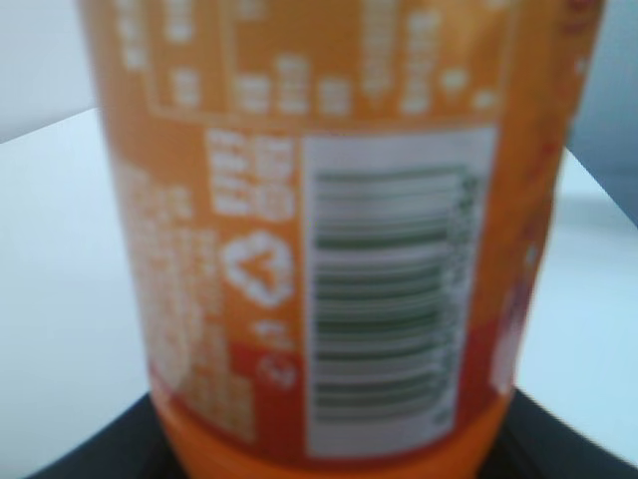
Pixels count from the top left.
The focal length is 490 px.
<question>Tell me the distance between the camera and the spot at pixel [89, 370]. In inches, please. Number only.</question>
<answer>8.7</answer>
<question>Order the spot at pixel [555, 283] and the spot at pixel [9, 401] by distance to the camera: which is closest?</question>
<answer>spot at pixel [9, 401]</answer>
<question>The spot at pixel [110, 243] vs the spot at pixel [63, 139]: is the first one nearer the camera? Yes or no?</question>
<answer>Yes</answer>
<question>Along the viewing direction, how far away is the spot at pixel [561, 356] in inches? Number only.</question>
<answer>8.8</answer>
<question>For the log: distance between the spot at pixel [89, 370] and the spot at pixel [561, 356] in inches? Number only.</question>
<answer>8.4</answer>
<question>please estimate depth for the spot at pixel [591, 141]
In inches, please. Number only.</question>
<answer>21.2</answer>
